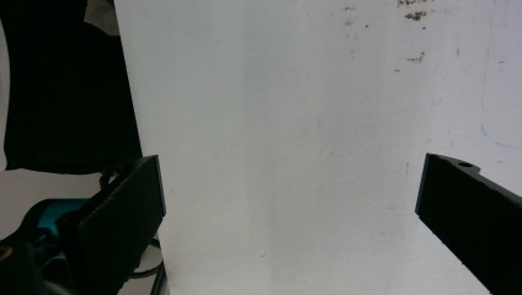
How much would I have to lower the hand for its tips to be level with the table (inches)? 4.9 inches
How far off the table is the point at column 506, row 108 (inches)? 0.0 inches
